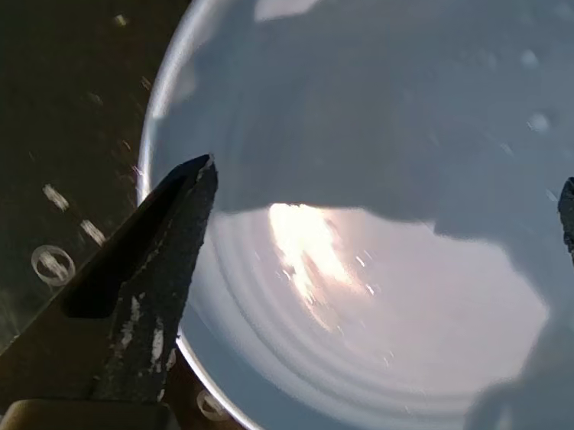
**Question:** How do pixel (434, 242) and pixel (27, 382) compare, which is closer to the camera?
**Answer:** pixel (27, 382)

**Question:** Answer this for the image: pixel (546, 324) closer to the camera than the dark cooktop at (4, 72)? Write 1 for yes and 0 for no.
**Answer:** 0

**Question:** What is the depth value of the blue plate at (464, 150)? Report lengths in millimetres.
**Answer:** 154

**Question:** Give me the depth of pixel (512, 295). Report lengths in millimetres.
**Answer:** 168

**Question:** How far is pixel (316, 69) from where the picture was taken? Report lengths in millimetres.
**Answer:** 145

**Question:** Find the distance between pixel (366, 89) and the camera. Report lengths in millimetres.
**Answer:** 148

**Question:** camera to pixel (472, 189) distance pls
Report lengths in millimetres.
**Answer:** 158

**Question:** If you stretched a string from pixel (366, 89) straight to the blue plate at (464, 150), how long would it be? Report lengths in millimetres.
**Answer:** 38

